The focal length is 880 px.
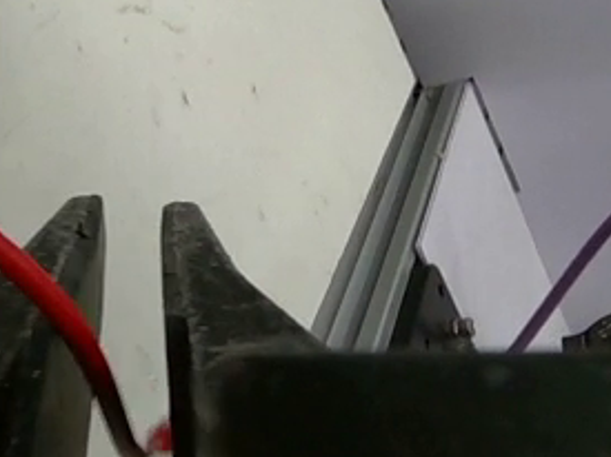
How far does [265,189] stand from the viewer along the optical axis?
13.23 inches

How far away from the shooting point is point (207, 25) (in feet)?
1.048

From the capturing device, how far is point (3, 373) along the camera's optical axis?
74 millimetres

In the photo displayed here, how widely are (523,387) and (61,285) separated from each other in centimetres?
7.3

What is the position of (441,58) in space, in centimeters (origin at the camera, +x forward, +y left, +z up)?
(59.5, -8.9, 11.4)

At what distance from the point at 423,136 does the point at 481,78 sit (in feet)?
0.264

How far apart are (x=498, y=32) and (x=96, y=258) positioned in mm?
487

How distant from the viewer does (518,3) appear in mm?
561

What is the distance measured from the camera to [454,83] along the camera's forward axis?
23.64 inches

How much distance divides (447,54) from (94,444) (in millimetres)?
429

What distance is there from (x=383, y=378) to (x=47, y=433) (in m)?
0.060

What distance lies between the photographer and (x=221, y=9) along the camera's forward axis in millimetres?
331

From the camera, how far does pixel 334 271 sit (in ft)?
1.248

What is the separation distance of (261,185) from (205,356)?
0.833ft

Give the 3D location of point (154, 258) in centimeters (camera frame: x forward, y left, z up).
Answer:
(26.5, 4.6, -0.9)

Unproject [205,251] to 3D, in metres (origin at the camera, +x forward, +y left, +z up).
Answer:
(0.115, 0.013, -0.003)

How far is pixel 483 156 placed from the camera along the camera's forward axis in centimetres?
60.2

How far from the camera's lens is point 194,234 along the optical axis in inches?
4.83
